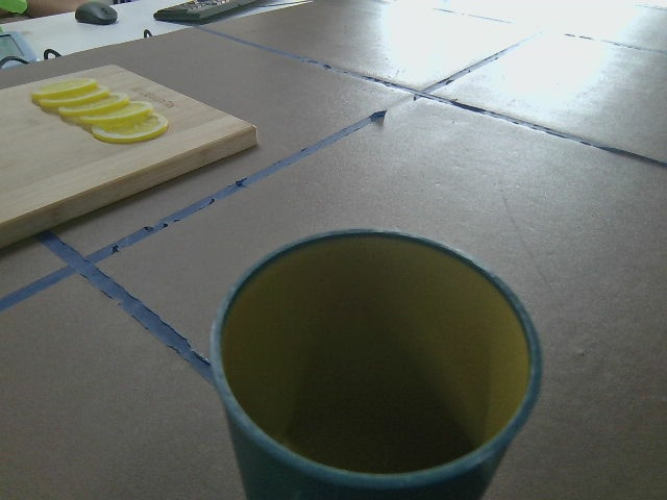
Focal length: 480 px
Operator: Pixel [84, 157] or pixel [503, 52]: which one is nearer the camera?
A) pixel [84, 157] B) pixel [503, 52]
Robot: A
Operator: the depth at pixel [278, 261]?
A) 146 mm B) 67 mm C) 320 mm
Robot: A
Operator: Need depth of pixel [475, 477] from the camera.
A) 69 mm B) 32 mm C) 47 mm D) 101 mm
Robot: D
Operator: Pick the farther one: pixel [4, 445] or pixel [137, 81].
A) pixel [4, 445] B) pixel [137, 81]
Robot: B
Operator: Quick check: how far is pixel [278, 261] from pixel [137, 81]?
A) 781 mm B) 238 mm C) 1414 mm D) 432 mm
Robot: D
Operator: Report the point-to-point distance between pixel [503, 52] and pixel [84, 157].
A) 568 mm B) 289 mm C) 405 mm D) 206 mm
Robot: A
Operator: Estimate the distance between the camera and pixel [433, 359].
A) 55 mm B) 170 mm C) 117 mm D) 80 mm
Robot: B
Operator: What distance is there between pixel [433, 359] and pixel [4, 445]?
A) 384 mm B) 177 mm
Robot: B
